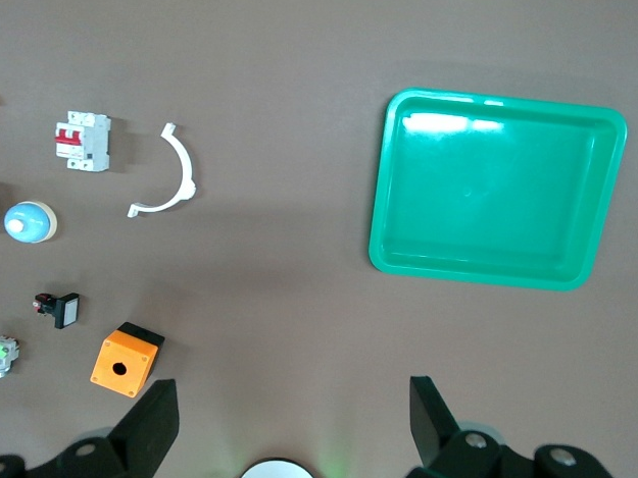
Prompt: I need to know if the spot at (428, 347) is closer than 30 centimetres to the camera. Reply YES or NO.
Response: NO

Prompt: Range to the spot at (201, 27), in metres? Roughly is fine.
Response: 0.54 metres

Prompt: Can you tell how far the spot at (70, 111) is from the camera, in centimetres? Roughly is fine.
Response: 53 centimetres

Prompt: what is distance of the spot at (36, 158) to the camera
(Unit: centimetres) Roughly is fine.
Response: 59 centimetres

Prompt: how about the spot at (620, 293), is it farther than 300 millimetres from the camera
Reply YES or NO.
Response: YES

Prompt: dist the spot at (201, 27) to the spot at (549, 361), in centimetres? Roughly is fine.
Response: 74 centimetres

